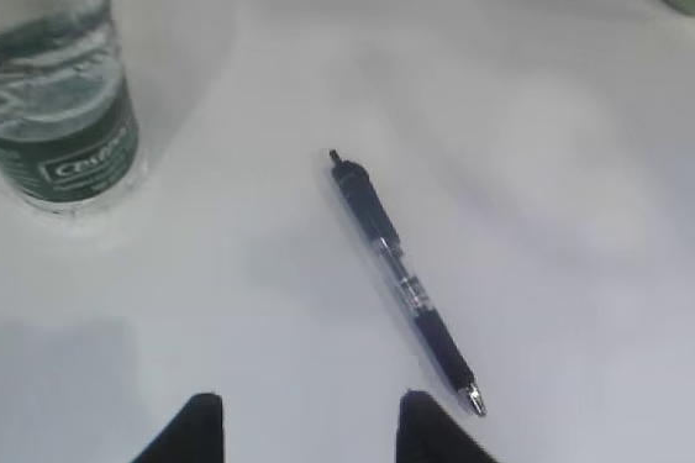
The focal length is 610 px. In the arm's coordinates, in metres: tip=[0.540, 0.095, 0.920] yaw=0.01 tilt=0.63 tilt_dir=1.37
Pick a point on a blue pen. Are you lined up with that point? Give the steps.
Blue pen: at (404, 282)
Going straight down, the gripper lands at: (255, 431)
Gap right in the picture ≈ 0.069 m
Gap up in the picture ≈ 0.069 m
Picture right, in the arm's axes = (cos(yaw), sin(yaw)) = (cos(0.01), sin(0.01)) = (1.000, 0.010)
Picture up, in the arm's axes = (-sin(yaw), cos(yaw)) = (-0.010, 1.000)
Move = gap right × picture right + gap up × picture up = 0.069 × (1.000, 0.010) + 0.069 × (-0.010, 1.000) = (0.068, 0.070) m
Target = tip + move = (0.540, 0.095) + (0.068, 0.070) = (0.608, 0.165) m
Length of the move = √(0.068² + 0.070²) = 0.098 m
Lined up (within 0.02 m)? 0.098 ≥ 0.02, so no
